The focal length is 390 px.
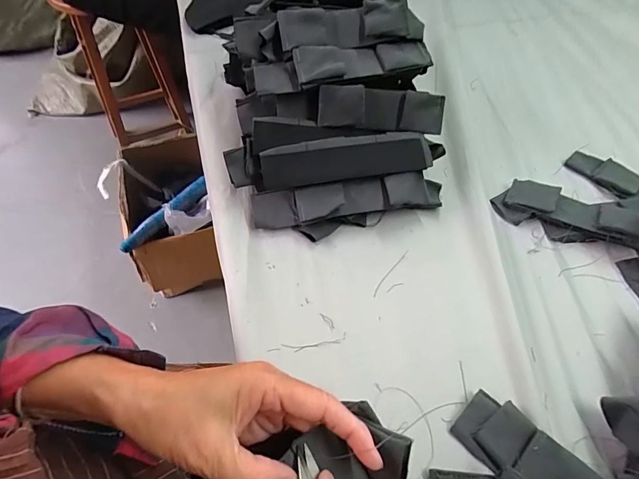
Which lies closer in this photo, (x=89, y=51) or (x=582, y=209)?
(x=582, y=209)

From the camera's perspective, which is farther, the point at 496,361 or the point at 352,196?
the point at 352,196

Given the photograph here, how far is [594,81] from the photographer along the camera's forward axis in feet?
2.48

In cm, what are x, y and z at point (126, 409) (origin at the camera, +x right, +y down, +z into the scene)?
(-10.7, 9.5, 21.8)

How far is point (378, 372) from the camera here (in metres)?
0.35

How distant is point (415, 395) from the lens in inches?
13.46

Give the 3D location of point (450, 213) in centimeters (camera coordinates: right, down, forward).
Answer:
(15.6, -3.1, 46.4)

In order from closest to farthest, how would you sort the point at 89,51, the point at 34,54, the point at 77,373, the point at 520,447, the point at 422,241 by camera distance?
the point at 77,373, the point at 520,447, the point at 422,241, the point at 89,51, the point at 34,54

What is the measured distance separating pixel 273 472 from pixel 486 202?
1.273ft

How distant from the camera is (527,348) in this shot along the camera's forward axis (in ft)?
1.22

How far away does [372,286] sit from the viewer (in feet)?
1.33

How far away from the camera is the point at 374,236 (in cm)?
44.2

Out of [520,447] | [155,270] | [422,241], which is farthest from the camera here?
[155,270]

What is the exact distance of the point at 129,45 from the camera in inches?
59.82

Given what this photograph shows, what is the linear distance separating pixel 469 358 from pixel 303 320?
6.19 inches

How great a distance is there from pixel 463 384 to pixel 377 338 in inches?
3.33

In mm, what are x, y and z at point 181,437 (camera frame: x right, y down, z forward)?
(-73, 105, 207)

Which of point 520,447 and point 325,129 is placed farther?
point 325,129

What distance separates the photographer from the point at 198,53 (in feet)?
2.16

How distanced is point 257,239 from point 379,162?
161mm

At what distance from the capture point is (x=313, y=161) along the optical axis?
1.419 ft

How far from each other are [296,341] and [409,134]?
0.27m

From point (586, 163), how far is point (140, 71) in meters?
1.57
